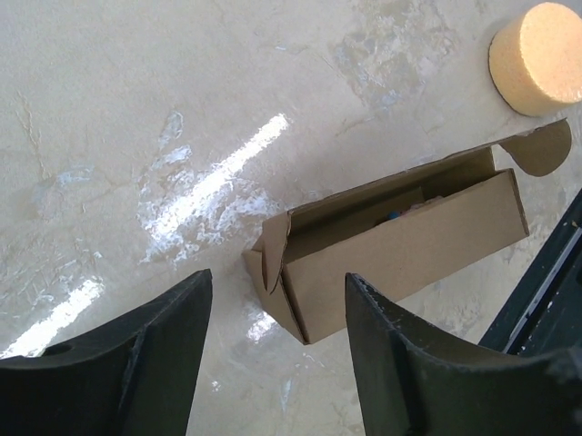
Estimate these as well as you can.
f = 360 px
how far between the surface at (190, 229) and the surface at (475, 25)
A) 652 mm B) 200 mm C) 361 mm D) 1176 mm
C) 361 mm
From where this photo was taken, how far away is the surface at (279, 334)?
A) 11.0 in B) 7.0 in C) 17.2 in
A) 11.0 in
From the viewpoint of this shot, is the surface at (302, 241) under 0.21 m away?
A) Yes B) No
B) No
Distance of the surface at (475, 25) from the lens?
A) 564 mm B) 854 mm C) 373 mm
C) 373 mm
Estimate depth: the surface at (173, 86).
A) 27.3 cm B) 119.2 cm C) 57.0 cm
A) 27.3 cm
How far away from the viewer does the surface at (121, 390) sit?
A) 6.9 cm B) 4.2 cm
A) 6.9 cm
